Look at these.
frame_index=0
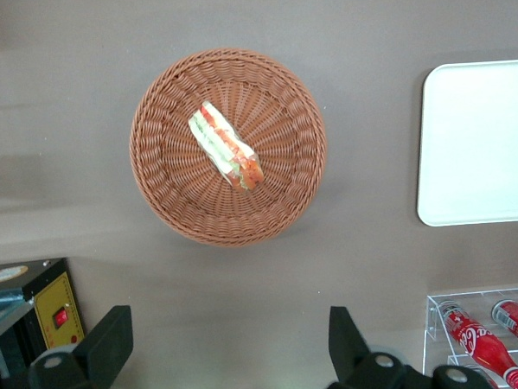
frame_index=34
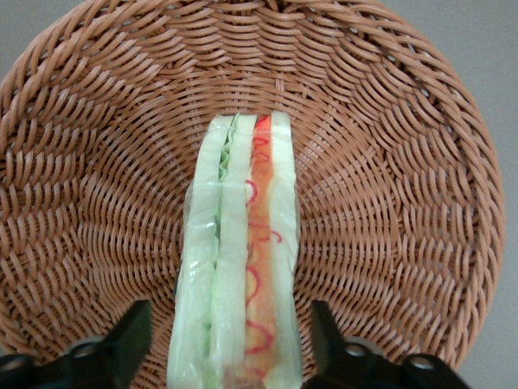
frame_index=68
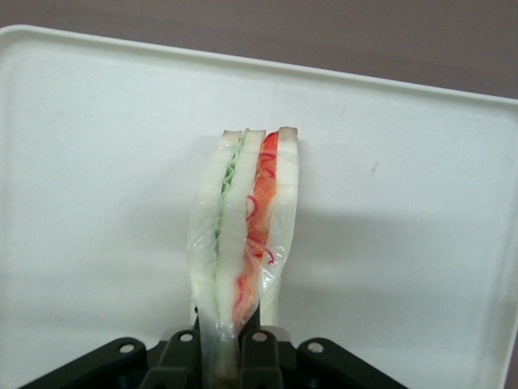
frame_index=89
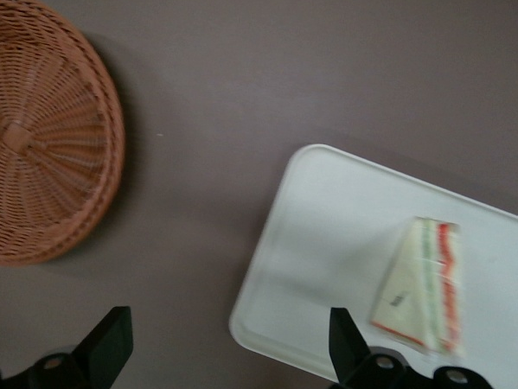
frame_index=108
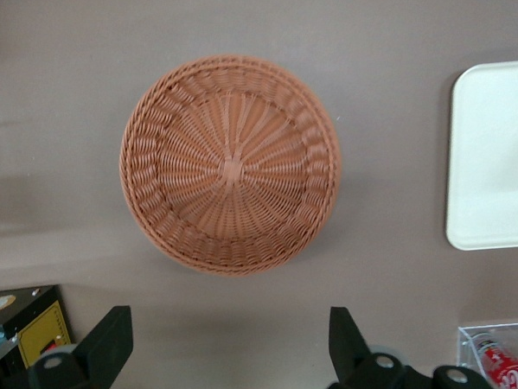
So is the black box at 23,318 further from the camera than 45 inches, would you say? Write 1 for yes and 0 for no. 0
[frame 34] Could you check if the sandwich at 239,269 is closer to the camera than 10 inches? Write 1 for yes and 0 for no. 1
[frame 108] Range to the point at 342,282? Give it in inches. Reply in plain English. From the lens, the point at 342,282 is about 20.8 inches away.
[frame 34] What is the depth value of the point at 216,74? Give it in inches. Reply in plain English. The point at 216,74 appears at a camera distance of 8.0 inches.
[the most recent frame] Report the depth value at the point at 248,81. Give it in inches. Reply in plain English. Looking through the camera, the point at 248,81 is about 17.5 inches away.
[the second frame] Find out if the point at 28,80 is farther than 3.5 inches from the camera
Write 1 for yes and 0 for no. 1
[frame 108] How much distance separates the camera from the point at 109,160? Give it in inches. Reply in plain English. The point at 109,160 lies at roughly 19.6 inches from the camera.
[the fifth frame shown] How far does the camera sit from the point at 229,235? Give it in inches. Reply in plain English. Relative to the camera, the point at 229,235 sits at a depth of 19.8 inches.
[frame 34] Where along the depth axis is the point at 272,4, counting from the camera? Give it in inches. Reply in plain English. The point at 272,4 is at a depth of 6.5 inches.
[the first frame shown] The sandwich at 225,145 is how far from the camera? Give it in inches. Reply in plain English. The distance between the lens and the sandwich at 225,145 is 17.8 inches.
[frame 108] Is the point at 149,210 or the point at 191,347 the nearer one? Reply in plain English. Of the point at 191,347 and the point at 149,210, the one nearer the lens is the point at 149,210.
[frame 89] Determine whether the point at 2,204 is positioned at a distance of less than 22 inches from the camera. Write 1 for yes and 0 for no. 1
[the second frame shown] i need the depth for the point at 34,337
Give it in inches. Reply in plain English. The distance between the lens and the point at 34,337 is 7.9 inches.
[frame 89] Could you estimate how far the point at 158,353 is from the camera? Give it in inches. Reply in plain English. The distance between the lens and the point at 158,353 is 16.9 inches.
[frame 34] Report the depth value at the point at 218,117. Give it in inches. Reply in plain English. Relative to the camera, the point at 218,117 sits at a depth of 8.0 inches.
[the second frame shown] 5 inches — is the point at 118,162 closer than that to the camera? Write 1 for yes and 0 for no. 0
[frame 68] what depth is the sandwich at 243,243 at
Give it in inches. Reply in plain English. Seen from the camera, the sandwich at 243,243 lies at a depth of 5.6 inches.
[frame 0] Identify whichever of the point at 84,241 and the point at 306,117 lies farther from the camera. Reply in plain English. Of the pair the point at 84,241 and the point at 306,117, the one farther out is the point at 84,241.
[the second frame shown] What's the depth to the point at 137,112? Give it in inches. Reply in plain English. In camera coordinates, the point at 137,112 has a depth of 8.3 inches.
